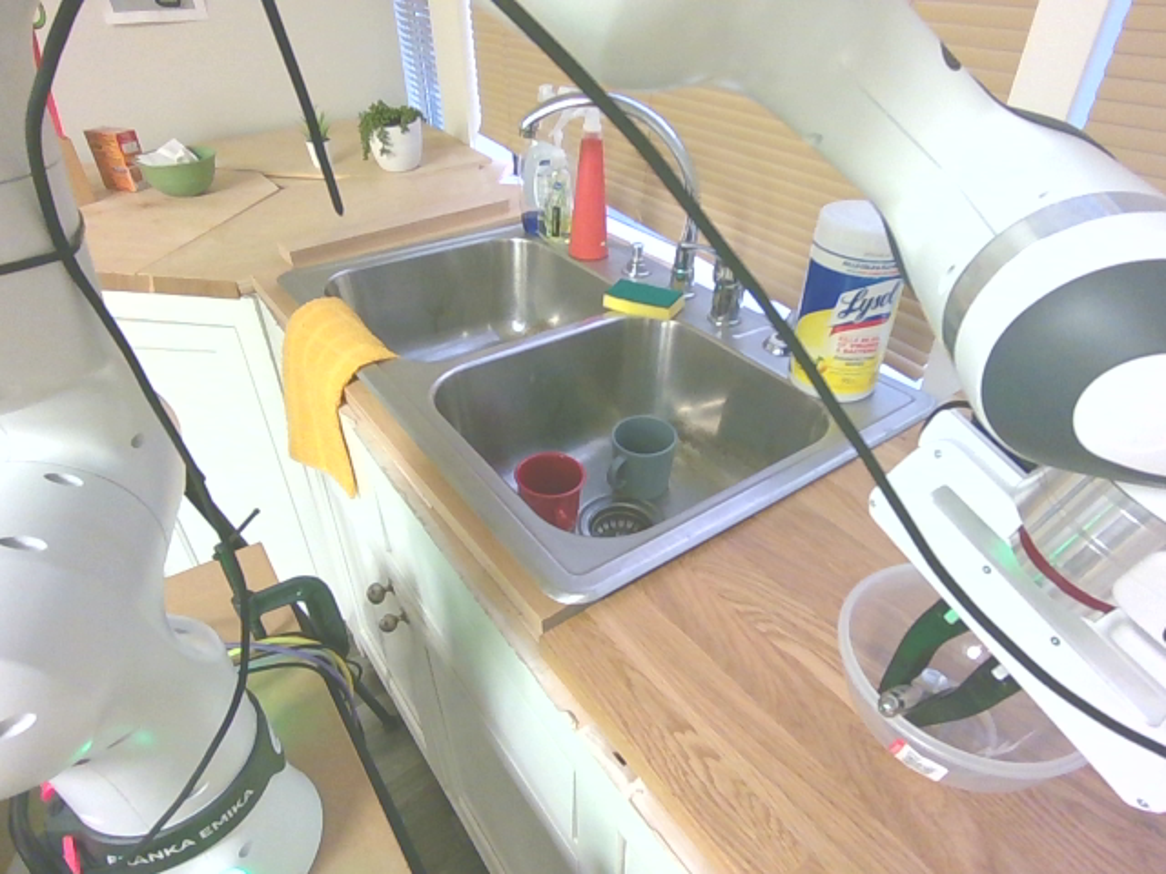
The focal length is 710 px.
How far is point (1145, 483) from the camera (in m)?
0.25
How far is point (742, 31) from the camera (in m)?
0.21
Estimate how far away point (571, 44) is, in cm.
20.5
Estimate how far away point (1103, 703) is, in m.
0.33
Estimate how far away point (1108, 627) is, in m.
0.33
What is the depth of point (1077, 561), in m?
0.31
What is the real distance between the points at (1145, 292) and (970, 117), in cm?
12.2
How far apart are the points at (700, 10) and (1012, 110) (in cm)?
19.8
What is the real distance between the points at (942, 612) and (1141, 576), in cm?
12.2
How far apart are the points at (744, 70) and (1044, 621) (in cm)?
29.7
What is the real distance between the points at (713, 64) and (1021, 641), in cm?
31.9
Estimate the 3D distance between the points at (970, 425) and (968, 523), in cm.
5.4
